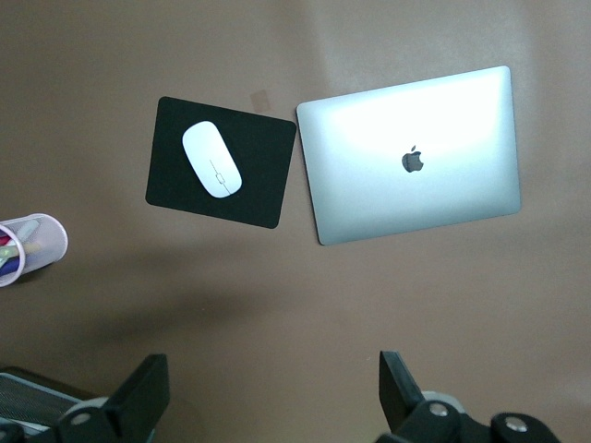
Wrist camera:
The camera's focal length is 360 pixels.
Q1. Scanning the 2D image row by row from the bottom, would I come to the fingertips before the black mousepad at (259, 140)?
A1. yes

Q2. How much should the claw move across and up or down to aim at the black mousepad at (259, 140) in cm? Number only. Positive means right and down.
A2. [-4.7, -15.4]

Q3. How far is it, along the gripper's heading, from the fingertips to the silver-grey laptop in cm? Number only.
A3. 36.6

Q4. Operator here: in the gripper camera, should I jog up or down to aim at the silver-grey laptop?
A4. up

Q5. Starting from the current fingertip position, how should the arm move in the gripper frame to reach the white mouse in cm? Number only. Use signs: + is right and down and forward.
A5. [-11.0, -11.6, 36.0]

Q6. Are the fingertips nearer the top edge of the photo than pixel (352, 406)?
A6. yes

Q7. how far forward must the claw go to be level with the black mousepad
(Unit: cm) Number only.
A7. 37.7

